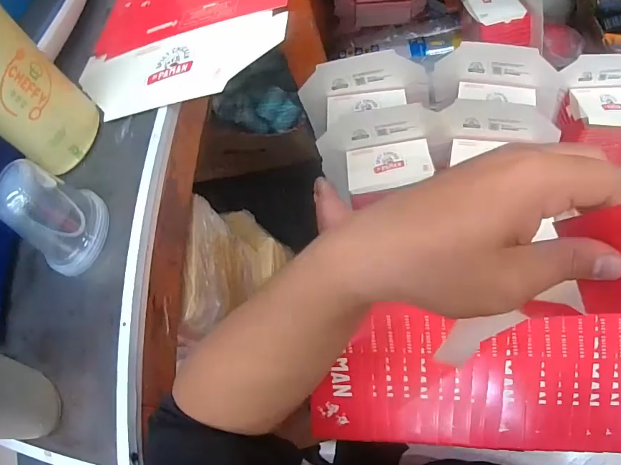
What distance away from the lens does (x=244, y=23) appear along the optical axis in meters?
0.479

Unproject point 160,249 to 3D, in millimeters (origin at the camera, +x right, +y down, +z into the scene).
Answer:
(-155, 19, 439)

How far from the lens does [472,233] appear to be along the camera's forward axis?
0.167 metres

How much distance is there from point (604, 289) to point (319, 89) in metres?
0.855

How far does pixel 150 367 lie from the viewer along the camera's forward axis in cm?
38.9

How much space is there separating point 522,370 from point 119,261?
396mm

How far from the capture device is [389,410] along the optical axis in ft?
1.370

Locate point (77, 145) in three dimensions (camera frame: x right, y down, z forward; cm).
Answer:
(-27.9, -9.5, 46.3)

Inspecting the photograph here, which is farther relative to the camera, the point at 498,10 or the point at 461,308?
the point at 498,10

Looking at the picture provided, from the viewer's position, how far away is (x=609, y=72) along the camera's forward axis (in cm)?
78.6

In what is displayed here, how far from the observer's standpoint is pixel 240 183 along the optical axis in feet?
5.093

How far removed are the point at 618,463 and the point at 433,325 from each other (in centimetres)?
29.6

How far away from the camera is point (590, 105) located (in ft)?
2.627

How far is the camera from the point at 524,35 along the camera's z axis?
2.625 ft

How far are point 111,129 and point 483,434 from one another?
1.690 ft

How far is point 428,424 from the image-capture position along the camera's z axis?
39.9 centimetres

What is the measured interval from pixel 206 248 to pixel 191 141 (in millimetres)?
130

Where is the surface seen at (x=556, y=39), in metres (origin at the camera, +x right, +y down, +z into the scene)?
(0.659, -0.534, 0.990)

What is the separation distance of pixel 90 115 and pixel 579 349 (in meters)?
0.592
